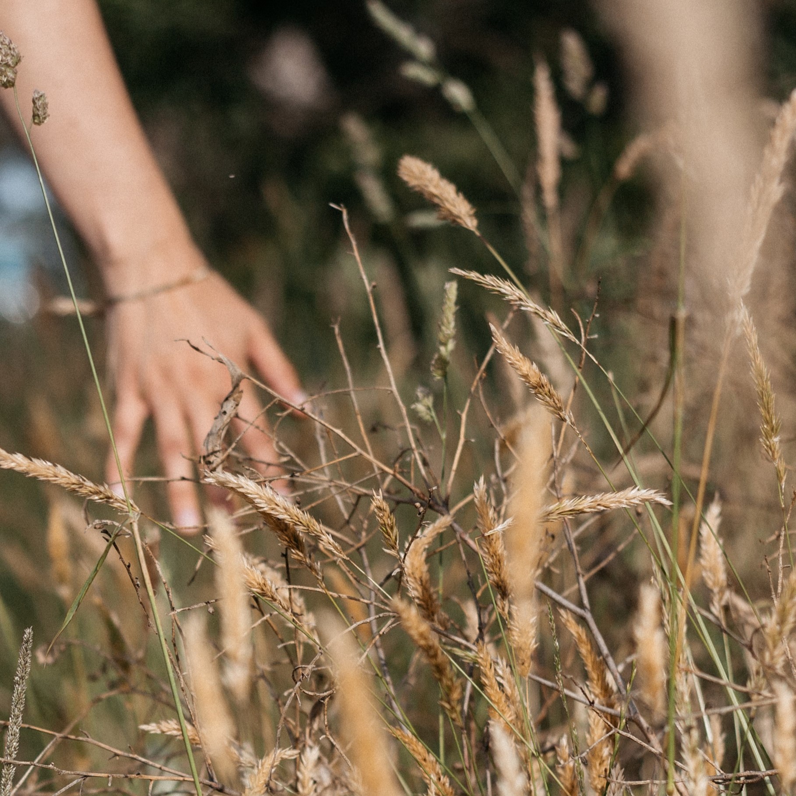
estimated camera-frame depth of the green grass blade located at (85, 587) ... 0.410 metres
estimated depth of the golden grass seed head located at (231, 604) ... 0.347 metres
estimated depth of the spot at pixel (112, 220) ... 0.607 metres
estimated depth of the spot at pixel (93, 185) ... 0.604 metres
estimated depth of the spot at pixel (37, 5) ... 0.571 metres
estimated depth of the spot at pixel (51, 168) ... 0.601 metres
